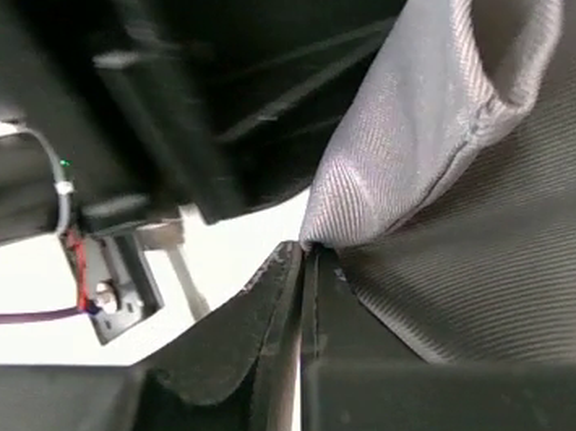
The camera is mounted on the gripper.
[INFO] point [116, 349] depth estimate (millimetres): 416
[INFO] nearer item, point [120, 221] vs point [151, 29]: point [151, 29]
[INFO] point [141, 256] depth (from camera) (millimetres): 362
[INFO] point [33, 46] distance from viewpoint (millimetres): 109
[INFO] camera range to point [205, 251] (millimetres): 313
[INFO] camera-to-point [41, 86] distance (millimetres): 115
